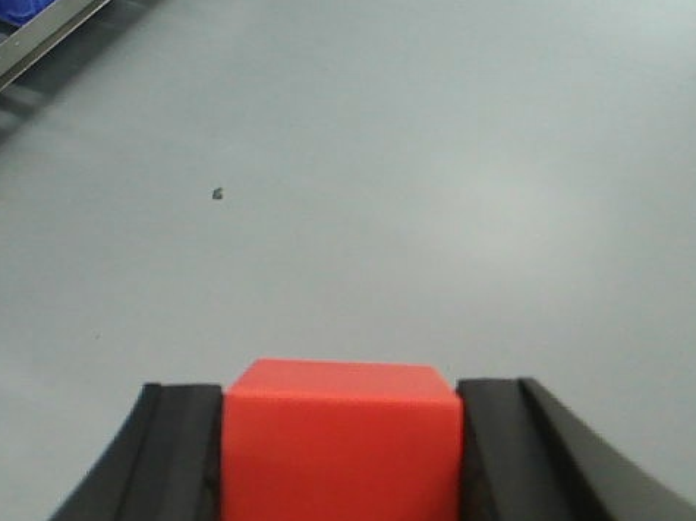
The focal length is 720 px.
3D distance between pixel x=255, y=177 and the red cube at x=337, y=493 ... 1.50 meters.
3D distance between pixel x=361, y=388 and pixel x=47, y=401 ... 1.23 meters.
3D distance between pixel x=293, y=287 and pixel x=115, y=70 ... 0.83 meters.
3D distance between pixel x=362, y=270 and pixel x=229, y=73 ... 0.73 meters.
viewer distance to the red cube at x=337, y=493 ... 0.10 meters.
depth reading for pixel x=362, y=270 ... 1.41 meters.
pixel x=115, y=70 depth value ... 1.80 meters.
